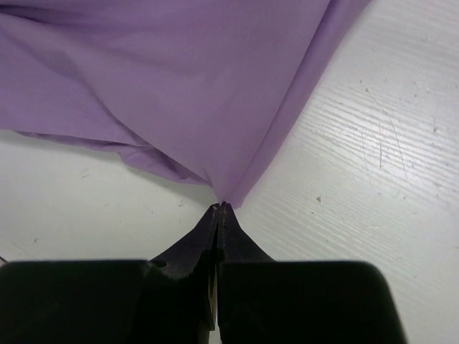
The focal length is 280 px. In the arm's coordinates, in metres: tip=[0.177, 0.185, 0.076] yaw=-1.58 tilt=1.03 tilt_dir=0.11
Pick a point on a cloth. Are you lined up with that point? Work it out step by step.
Cloth: at (195, 89)
Going straight down, the gripper lands at: (238, 211)
Error right in the picture: about -0.024 m
Error up in the picture: about 0.081 m
Picture right, in the arm's axes = (cos(yaw), sin(yaw)) = (cos(-1.58), sin(-1.58)) = (-0.009, -1.000)
Picture up, in the arm's axes = (-sin(yaw), cos(yaw)) = (1.000, -0.009)
Move = error right * picture right + error up * picture up = -0.024 * (-0.009, -1.000) + 0.081 * (1.000, -0.009) = (0.081, 0.023) m
Goal = tip + move = (0.177, 0.185) + (0.081, 0.023) = (0.258, 0.208) m
Distance to move = sqrt(0.081^2 + 0.023^2) = 0.084 m
Lined up (within 0.02 m)? 0.084 >= 0.02, so no
